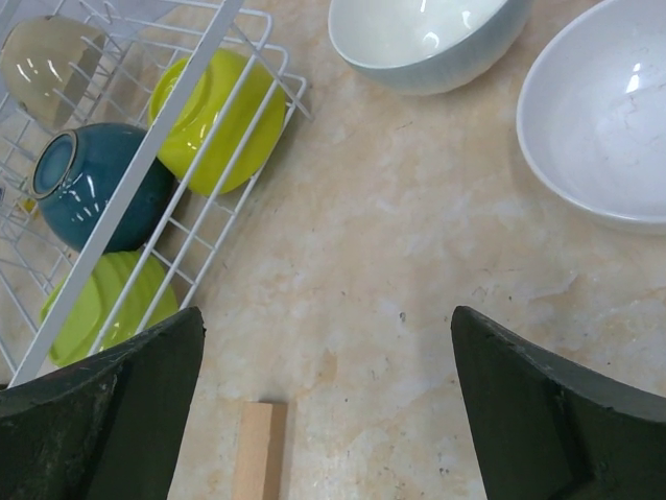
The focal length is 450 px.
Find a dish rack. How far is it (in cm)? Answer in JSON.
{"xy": [12, 245], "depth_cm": 56.7}
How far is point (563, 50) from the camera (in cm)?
20.8
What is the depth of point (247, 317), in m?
0.325
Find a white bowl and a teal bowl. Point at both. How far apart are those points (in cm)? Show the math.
White bowl: at (421, 44), depth ≈ 30.6 cm
Teal bowl: at (86, 157), depth ≈ 33.6 cm
Difference in the image plane ≈ 25.6 cm
Depth difference = 33.6 − 30.6 = 3.0 cm
Straight-line distance = √(difference in the image plane² + depth difference²) = √(25.6² + 3.0²) = 25.8 cm
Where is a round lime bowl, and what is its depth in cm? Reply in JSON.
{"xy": [201, 109], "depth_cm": 30.3}
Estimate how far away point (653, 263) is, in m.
0.205
